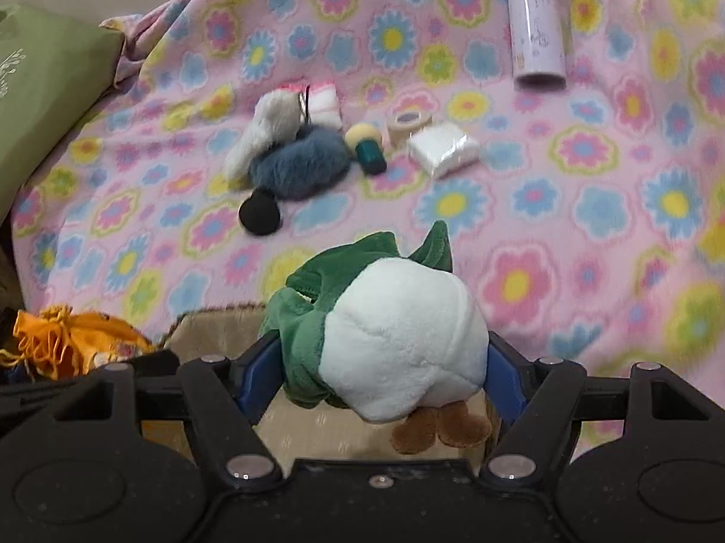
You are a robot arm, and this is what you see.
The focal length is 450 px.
**how wide the small white packet at pixel (440, 147) is in m?**
0.054 m.

**What's the depth to the lilac bottle in m?**
0.450 m.

